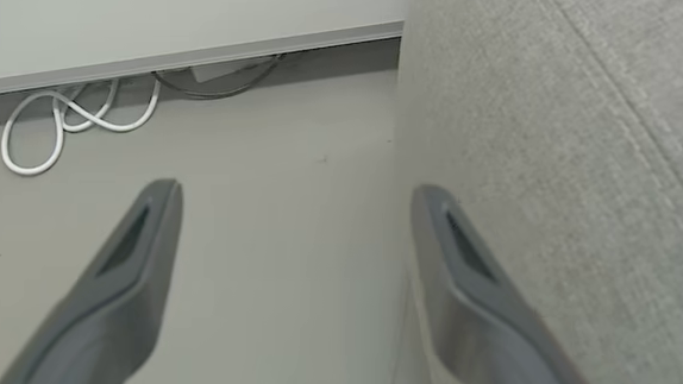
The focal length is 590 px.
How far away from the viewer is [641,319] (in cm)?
13.5

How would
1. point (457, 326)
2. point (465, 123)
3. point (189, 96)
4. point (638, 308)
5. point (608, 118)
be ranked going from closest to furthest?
point (457, 326) → point (638, 308) → point (608, 118) → point (465, 123) → point (189, 96)

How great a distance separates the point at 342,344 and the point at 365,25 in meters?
0.36

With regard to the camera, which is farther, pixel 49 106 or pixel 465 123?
pixel 49 106

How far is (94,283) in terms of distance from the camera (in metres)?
0.08

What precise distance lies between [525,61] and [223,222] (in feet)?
1.40

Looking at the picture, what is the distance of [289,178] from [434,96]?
0.36 metres

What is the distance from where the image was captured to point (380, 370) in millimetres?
466

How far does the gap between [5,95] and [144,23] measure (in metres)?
0.28

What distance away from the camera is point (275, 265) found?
1.772ft

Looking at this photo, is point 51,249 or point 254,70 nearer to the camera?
point 51,249

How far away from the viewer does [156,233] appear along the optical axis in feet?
0.29

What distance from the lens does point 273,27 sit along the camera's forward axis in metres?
0.65

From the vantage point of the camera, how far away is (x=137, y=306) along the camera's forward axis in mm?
79

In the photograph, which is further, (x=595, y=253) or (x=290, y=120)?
(x=290, y=120)

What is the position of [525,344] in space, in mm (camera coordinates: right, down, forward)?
(22, 19, 73)

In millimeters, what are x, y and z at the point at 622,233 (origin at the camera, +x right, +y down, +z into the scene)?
(68, 10, 147)

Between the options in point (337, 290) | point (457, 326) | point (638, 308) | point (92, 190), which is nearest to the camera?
point (457, 326)

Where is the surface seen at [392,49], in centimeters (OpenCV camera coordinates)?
(6.4, -18.7, 75.9)

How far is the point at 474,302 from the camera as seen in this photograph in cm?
7.8

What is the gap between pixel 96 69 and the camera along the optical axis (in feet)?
2.15

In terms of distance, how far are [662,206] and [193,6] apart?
1.864ft
